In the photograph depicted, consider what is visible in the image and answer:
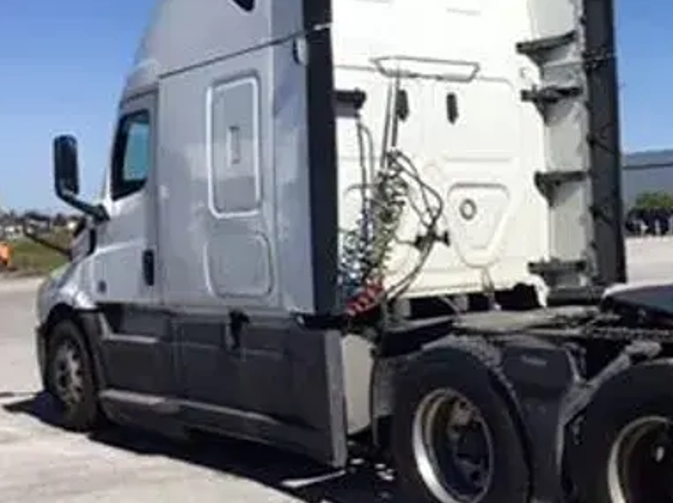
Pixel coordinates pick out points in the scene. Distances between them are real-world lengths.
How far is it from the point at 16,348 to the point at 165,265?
11.1m

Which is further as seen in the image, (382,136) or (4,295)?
(4,295)

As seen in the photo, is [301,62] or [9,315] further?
[9,315]

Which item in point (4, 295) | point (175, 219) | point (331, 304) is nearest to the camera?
point (331, 304)

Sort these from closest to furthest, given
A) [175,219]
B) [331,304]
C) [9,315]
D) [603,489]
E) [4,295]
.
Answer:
[603,489]
[331,304]
[175,219]
[9,315]
[4,295]

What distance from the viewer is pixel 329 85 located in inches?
280

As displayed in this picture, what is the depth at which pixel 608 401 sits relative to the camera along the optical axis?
18.0 feet

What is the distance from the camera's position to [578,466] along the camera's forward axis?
566 centimetres

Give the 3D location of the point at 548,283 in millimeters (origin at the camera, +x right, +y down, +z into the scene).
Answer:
(1475, 222, 8519)

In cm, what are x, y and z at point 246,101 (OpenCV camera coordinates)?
(-58, -97, 803)

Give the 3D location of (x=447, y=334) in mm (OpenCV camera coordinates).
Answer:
(643, 479, 7110)

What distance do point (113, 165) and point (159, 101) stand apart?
1.03 meters

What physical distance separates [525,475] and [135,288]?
4371 mm

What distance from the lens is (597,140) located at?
8.34 m

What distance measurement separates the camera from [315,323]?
742cm

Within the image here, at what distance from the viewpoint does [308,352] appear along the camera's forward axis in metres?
7.31

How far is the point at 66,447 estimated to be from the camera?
33.7 ft

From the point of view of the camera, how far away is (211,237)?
849 cm

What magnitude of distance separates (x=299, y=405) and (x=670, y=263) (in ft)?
97.4

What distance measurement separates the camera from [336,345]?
7.15 meters

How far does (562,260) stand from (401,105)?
168 centimetres

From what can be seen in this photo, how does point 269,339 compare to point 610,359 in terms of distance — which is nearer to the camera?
point 610,359

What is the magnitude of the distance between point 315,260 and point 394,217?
0.67m
